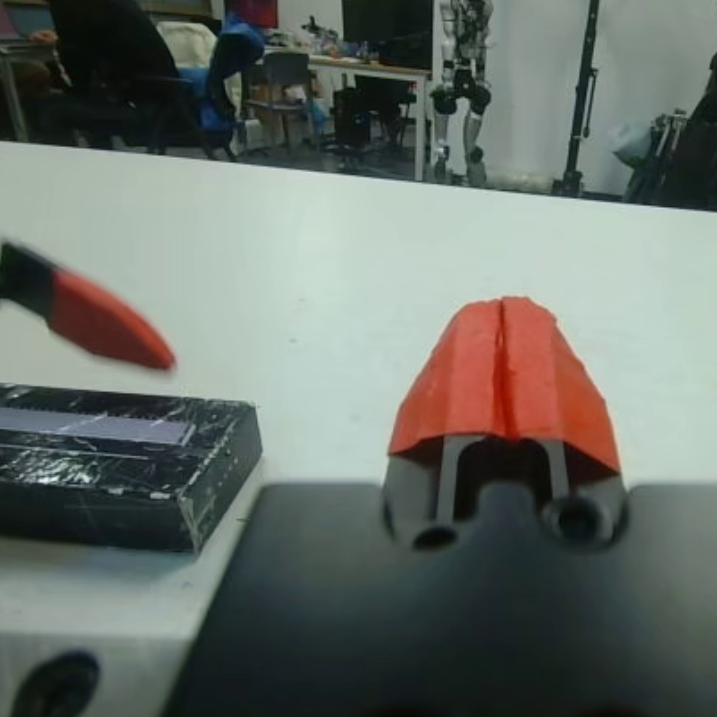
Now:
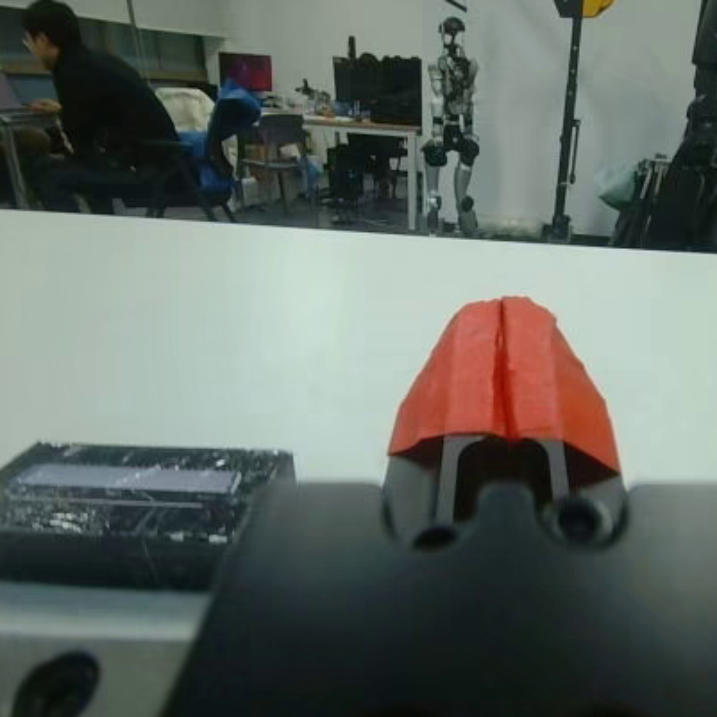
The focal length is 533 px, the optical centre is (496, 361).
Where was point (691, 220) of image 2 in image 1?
[707, 180]
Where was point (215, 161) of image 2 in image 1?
[216, 100]
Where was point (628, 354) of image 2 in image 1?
[630, 315]
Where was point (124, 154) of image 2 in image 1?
[123, 90]
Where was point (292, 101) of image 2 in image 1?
[298, 39]
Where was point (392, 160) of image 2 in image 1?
[401, 106]
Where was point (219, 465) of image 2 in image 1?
[172, 415]
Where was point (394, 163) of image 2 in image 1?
[403, 109]
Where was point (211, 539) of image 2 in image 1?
[154, 495]
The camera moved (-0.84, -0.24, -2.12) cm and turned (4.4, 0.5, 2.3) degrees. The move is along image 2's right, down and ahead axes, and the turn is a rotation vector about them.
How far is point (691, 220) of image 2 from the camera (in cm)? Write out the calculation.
In image 1: (707, 180)
Lens distortion: small
Without the rotation = (707, 180) rotated by (-4.4, -0.5, -2.3) degrees = (690, 217)
Parallax in y = 217 - 220 = -3 px, too small to triangulate
Depth by eye ≈ 186.3 cm
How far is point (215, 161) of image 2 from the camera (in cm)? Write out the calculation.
In image 1: (216, 100)
Lens distortion: small
Without the rotation = (216, 100) rotated by (-4.4, -0.5, -2.3) degrees = (210, 159)
Parallax in x = 210 - 215 = -5 px, too small to triangulate
Depth by eye ≈ 253.5 cm
